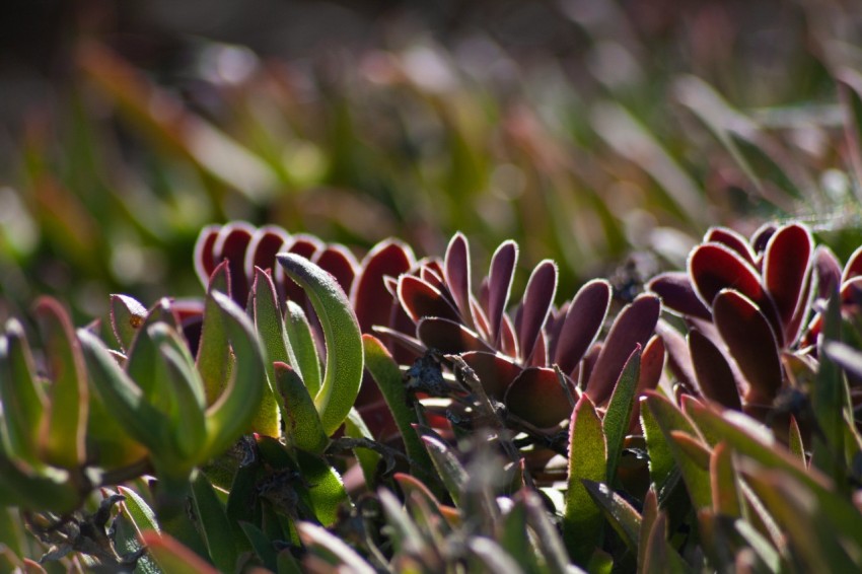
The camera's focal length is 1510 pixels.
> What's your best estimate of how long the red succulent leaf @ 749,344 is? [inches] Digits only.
1.3
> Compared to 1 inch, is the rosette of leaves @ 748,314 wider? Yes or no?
Yes
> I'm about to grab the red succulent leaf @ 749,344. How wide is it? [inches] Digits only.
0.5
